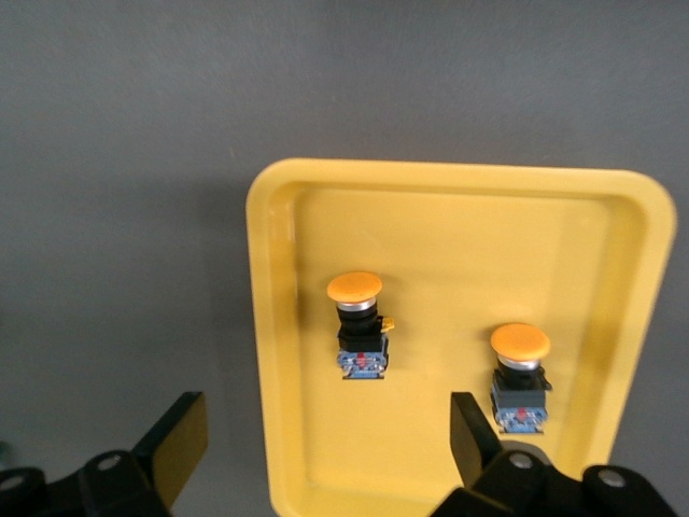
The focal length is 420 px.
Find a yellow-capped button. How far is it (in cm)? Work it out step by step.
Position in the image: (518, 341)
Edge pixels: (491, 342), (549, 342)
Apparent size = 549 − 491 = 58 px
Physical size ≈ 3.8 cm
Depth = focal length × physical size ÷ apparent size = 420 × 3.8 ÷ 58 = 27.5 cm
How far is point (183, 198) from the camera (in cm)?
31.9
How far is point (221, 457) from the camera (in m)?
0.407
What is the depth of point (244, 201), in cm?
31.2
